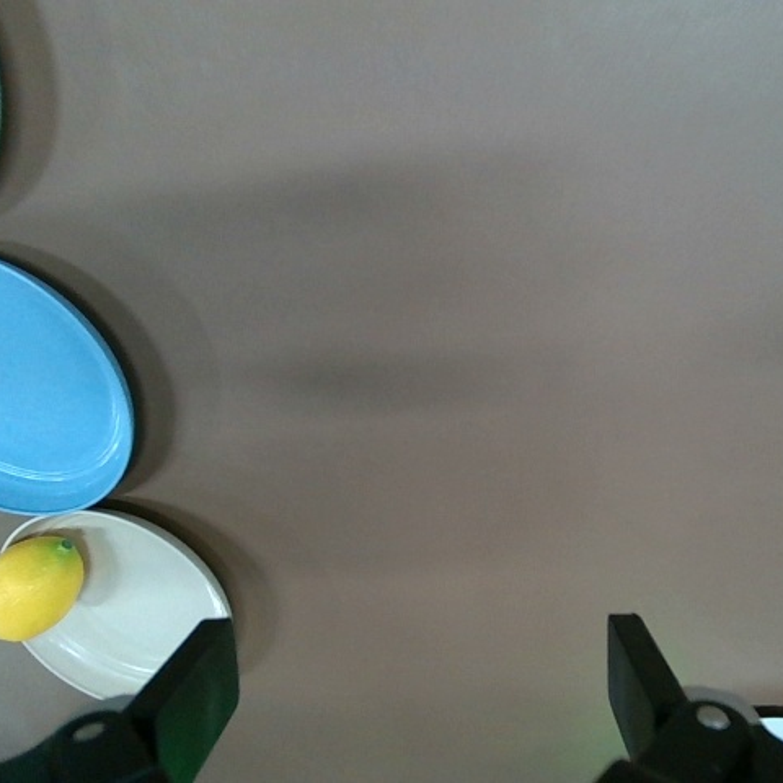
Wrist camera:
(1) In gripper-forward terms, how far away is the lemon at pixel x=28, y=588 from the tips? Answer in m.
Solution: 0.28 meters
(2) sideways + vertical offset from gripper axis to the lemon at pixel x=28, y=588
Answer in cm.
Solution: Left 31 centimeters and down 12 centimeters
